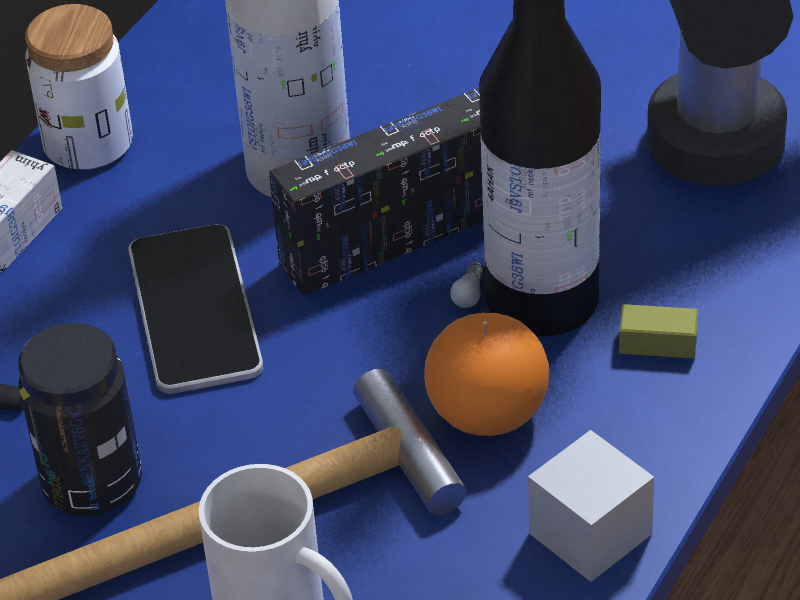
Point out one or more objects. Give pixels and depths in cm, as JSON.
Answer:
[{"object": "bulb", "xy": [468, 286], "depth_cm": 170.3}, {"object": "jar", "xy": [79, 419], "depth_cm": 153.3}]

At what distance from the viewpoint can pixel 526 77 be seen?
1553 millimetres

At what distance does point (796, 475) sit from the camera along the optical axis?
2.502m

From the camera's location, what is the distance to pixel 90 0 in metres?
2.473

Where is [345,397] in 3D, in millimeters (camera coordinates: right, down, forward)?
(-36, 64, 1664)

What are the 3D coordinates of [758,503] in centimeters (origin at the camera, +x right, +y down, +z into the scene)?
(34.8, 19.8, 247.9)

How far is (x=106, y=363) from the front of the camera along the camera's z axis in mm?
1533

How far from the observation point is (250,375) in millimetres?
1675

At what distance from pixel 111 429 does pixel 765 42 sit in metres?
0.514

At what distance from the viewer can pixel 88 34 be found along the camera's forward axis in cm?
177.1

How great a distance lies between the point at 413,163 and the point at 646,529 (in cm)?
30.6

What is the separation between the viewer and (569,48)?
155.3 cm

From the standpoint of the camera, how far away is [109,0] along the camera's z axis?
2.504m

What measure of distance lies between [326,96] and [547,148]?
0.225 meters

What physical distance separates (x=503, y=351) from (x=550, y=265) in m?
0.087

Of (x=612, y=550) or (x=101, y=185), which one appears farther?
(x=101, y=185)

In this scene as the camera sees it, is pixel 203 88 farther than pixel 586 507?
Yes

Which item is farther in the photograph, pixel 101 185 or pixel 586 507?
pixel 101 185
